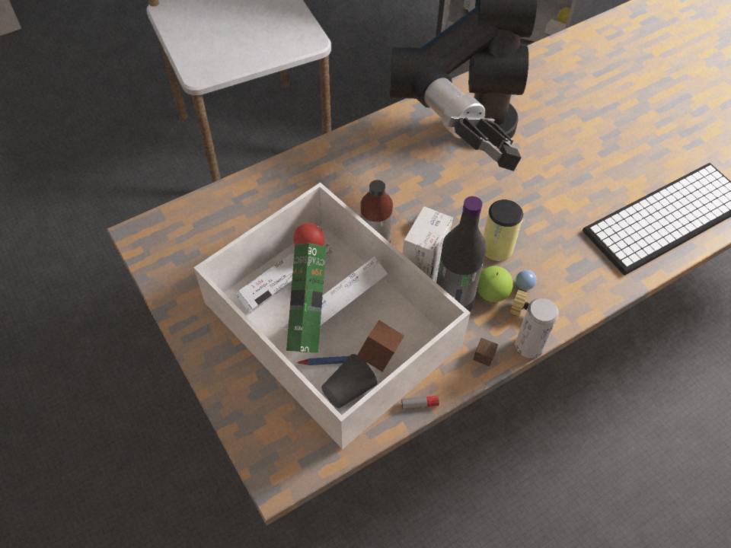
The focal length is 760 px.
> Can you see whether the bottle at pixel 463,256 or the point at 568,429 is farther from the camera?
the point at 568,429
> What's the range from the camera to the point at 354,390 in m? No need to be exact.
1.3m
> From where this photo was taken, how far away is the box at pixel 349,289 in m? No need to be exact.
1.4m
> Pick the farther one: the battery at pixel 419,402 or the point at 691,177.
the point at 691,177
